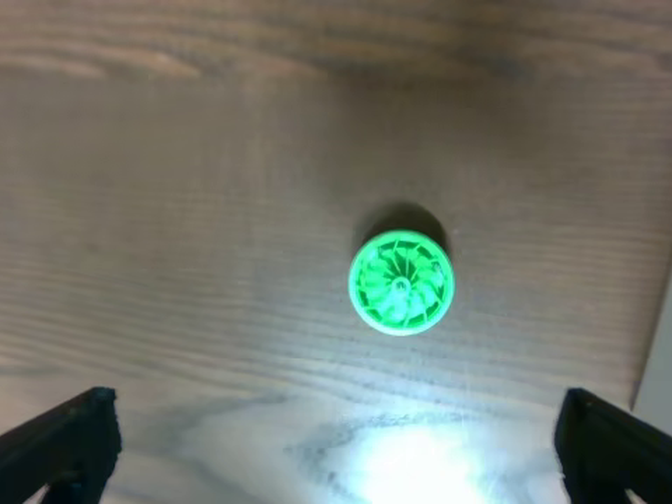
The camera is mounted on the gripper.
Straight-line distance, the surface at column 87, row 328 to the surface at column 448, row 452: 22 centimetres.
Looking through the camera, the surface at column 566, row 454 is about 9 centimetres away.
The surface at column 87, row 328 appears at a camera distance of 27 centimetres.
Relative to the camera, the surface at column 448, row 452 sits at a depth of 25 centimetres.
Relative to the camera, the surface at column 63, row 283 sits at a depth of 28 centimetres.
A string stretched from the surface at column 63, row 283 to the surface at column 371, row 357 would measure 19 centimetres.
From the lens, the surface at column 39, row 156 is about 27 centimetres away.
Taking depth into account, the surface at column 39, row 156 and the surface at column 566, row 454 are 31 centimetres apart.
